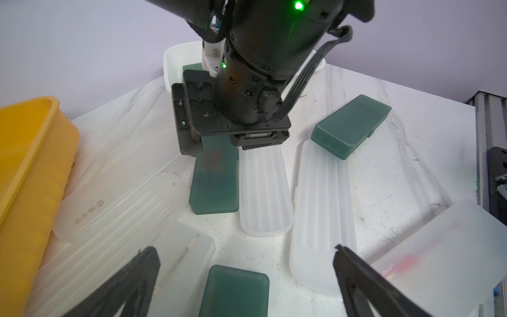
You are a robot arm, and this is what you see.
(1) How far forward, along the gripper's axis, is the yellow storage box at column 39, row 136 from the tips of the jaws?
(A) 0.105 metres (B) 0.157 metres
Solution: (B) 0.157 metres
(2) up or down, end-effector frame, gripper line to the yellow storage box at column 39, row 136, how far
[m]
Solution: Up by 0.004 metres
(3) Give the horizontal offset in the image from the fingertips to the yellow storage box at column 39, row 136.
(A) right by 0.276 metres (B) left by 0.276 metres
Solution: (B) left by 0.276 metres
